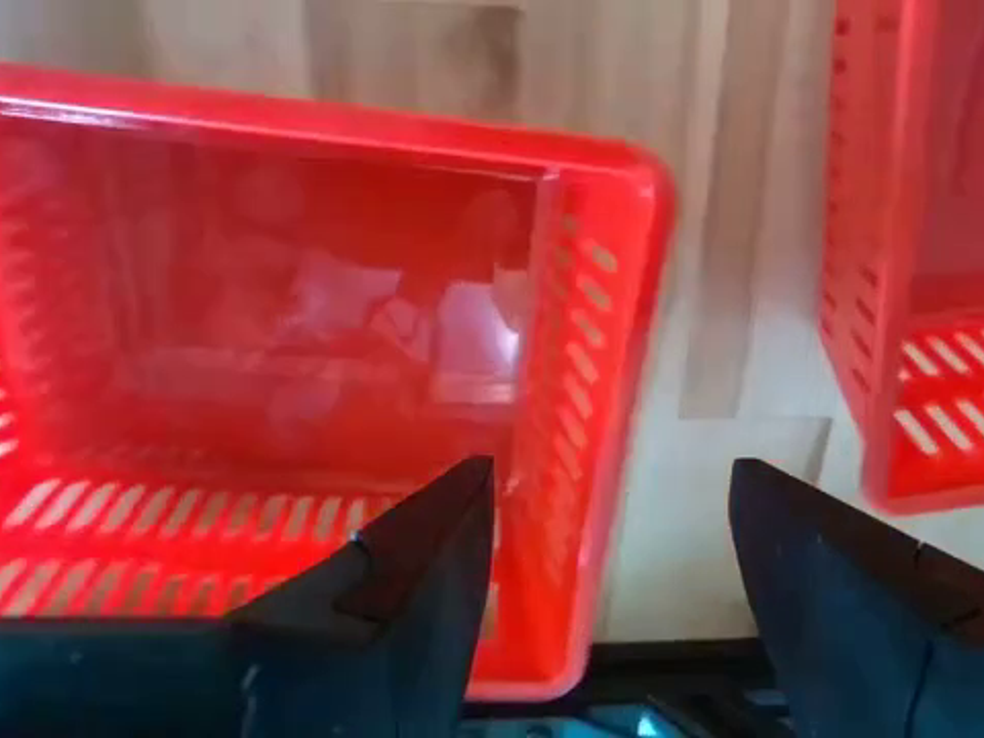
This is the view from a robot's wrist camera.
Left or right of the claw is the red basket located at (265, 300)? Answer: left
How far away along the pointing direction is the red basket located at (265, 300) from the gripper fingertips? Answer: 5.9 centimeters
